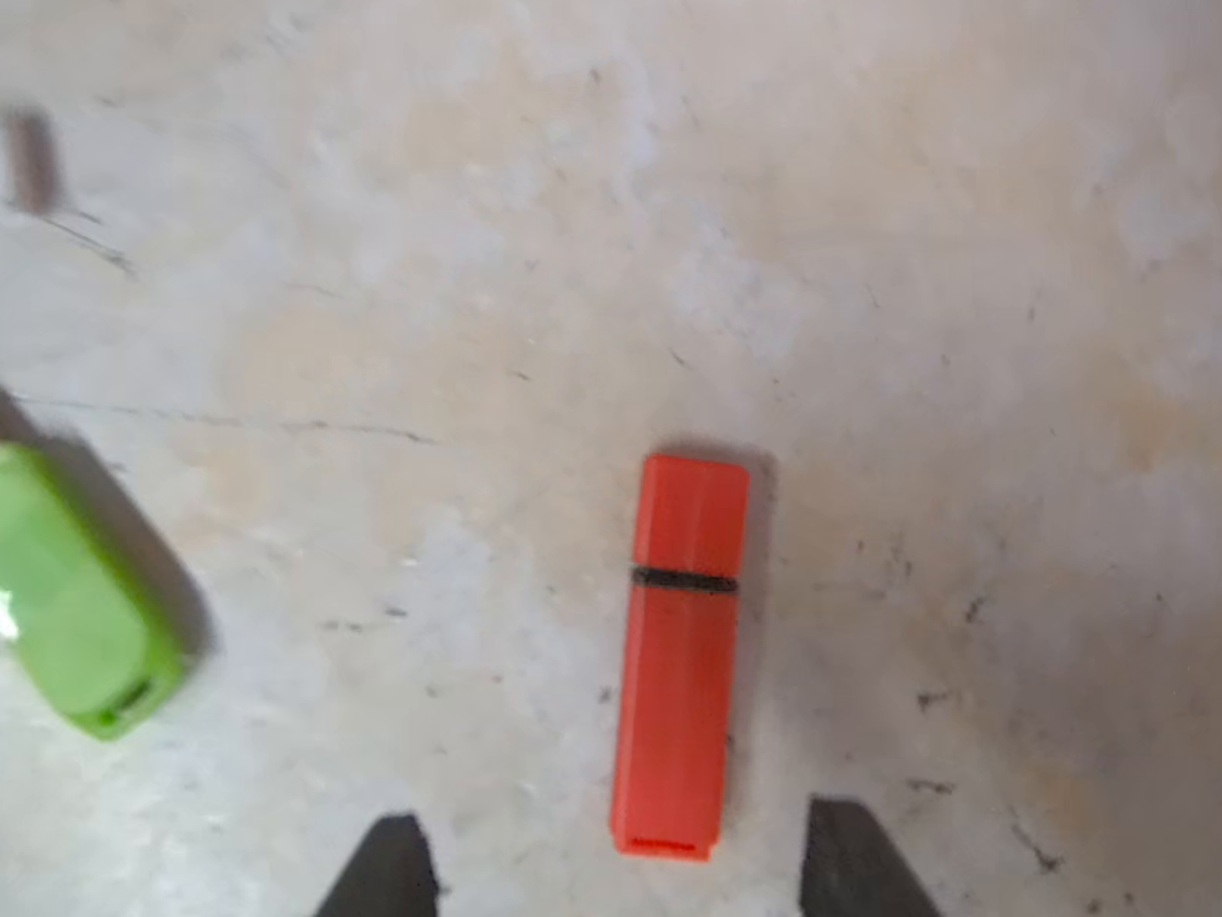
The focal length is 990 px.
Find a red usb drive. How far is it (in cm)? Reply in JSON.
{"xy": [691, 493], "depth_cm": 15.7}
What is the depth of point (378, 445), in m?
0.163
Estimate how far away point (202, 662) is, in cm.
16.0
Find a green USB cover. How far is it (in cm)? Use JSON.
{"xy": [52, 585], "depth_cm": 15.1}
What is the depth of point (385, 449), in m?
0.163
